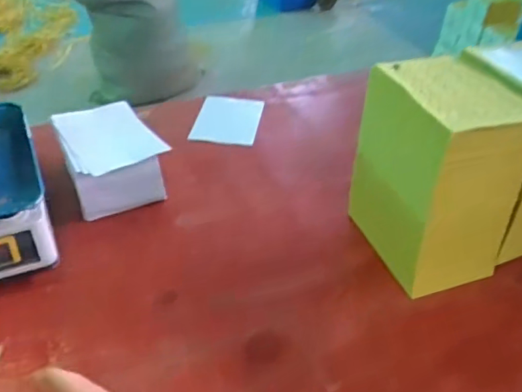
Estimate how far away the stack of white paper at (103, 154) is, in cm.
75.1
